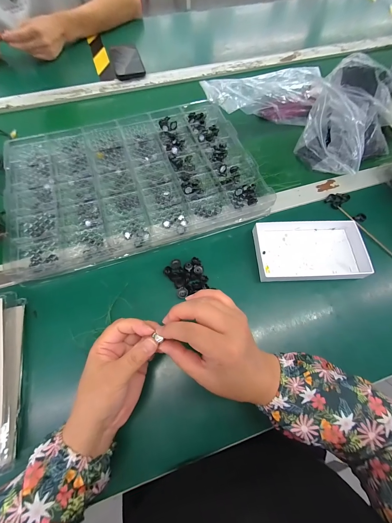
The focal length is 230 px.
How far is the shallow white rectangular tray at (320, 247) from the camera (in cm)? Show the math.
Edges: (255, 253), (366, 249)
Physical size ≈ 18.8 cm
Size in the image = √((366 - 255)² + (253 - 249)²) = 111 px
Distance = focal length × physical size / size in the image = 230 × 18.8 / 111 = 39.0 cm
